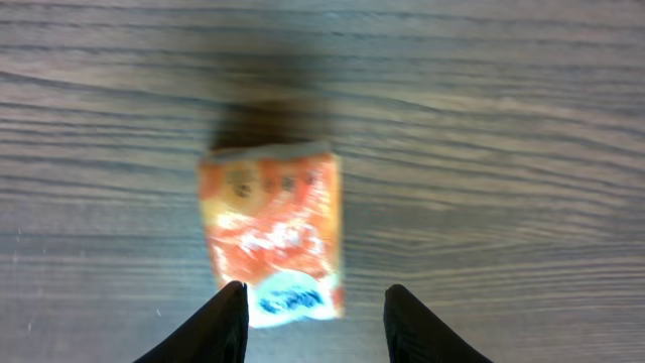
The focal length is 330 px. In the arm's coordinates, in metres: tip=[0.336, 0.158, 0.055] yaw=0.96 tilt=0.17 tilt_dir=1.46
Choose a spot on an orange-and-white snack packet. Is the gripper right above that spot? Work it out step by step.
Orange-and-white snack packet: at (269, 186)
Spot straight below the gripper: (307, 242)
Offset right in the picture ≈ -0.013 m
Offset up in the picture ≈ 0.024 m
Picture right, in the arm's axes = (cos(yaw), sin(yaw)) = (cos(0.96), sin(0.96)) = (0.574, 0.819)
Picture up, in the arm's axes = (-sin(yaw), cos(yaw)) = (-0.819, 0.574)
Move = offset right × picture right + offset up × picture up = -0.013 × (0.574, 0.819) + 0.024 × (-0.819, 0.574) = (-0.027, 0.003) m
Target = tip + move = (0.336, 0.158) + (-0.027, 0.003) = (0.309, 0.161) m
Length of the move = √((-0.027)² + 0.003²) = 0.027 m
Lined up (within 0.02 m)? 0.027 ≥ 0.02, so no
